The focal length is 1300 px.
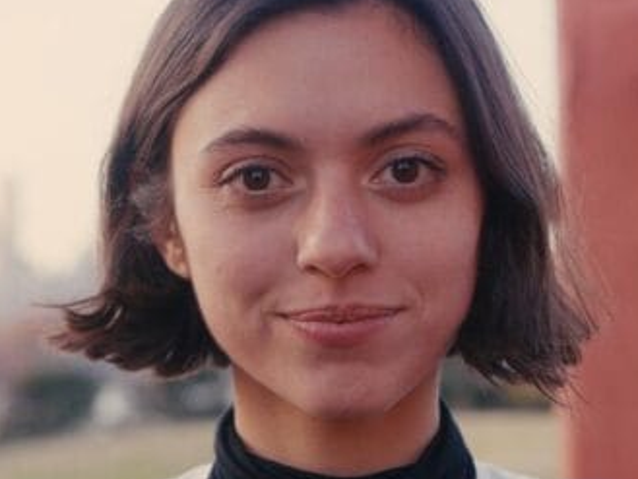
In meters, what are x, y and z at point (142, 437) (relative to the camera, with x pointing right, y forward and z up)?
(-1.93, 14.26, -2.17)

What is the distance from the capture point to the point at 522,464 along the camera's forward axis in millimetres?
9688

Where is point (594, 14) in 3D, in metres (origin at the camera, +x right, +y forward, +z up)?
(0.57, 2.70, 0.47)

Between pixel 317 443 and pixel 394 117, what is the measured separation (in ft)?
1.13

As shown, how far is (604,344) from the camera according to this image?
265 centimetres

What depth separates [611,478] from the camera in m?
2.64

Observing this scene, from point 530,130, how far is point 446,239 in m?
0.23

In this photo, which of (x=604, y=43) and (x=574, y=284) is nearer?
(x=574, y=284)

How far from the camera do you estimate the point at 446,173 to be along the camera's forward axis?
1284 millimetres

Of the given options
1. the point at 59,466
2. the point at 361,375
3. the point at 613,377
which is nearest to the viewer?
the point at 361,375

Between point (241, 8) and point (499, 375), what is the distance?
0.54 metres

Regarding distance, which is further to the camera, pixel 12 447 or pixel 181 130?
pixel 12 447

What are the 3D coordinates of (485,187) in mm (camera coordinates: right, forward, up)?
(176, 1366, 55)

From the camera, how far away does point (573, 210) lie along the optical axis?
1768 mm

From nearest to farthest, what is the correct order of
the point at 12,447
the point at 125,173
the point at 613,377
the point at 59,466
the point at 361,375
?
the point at 361,375 → the point at 125,173 → the point at 613,377 → the point at 59,466 → the point at 12,447

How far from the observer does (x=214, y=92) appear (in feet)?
4.25

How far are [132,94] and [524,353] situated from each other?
523 millimetres

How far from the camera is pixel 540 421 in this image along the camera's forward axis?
14082mm

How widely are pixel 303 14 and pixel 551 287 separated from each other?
1.44 feet

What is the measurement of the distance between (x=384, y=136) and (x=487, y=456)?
9.46 meters

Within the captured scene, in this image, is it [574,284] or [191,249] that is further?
[574,284]

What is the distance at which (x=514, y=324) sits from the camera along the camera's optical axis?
1440mm

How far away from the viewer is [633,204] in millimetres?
2666
